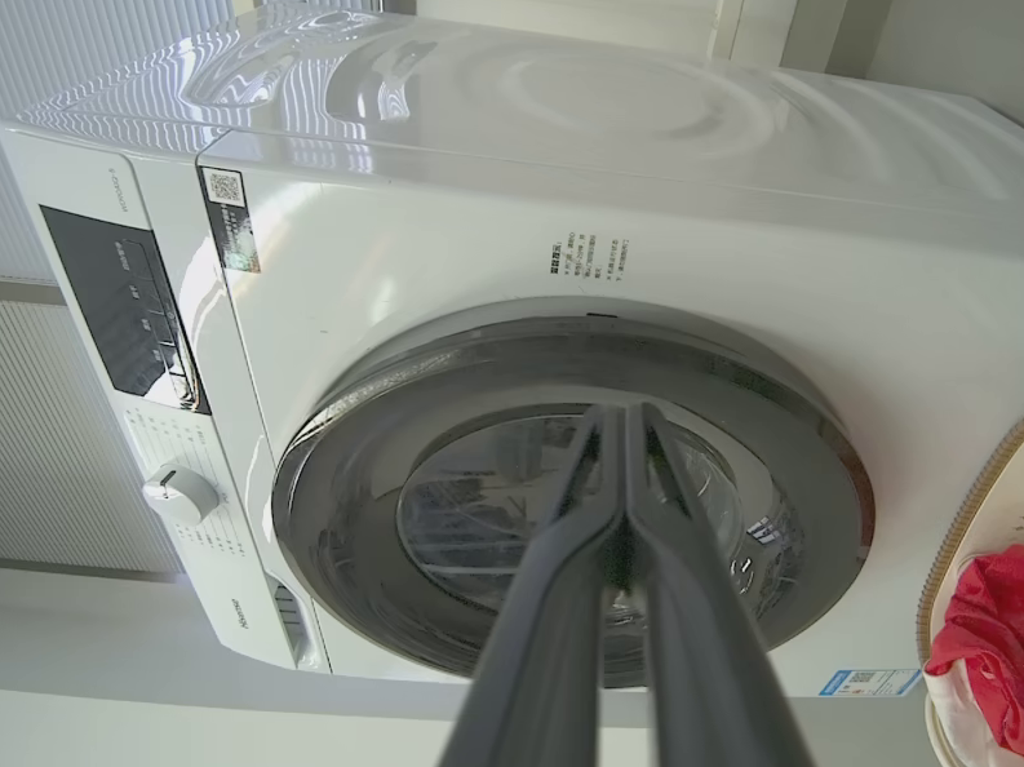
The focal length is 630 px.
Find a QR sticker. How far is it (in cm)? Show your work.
Location: (229, 220)
Endpoints: (218, 168), (240, 271)
Size in pixels = sqrt((240 - 218)^2 + (271 - 168)^2) = 105 px
Physical size: about 6.5 cm
Distance from the camera = focal length * physical size / size in pixels = 630 * 6.5 / 105 = 39.0 cm
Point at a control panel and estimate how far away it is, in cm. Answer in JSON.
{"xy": [124, 305], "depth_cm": 43.9}
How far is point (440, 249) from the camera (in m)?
0.409
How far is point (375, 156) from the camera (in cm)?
40.5
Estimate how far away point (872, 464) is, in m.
0.521
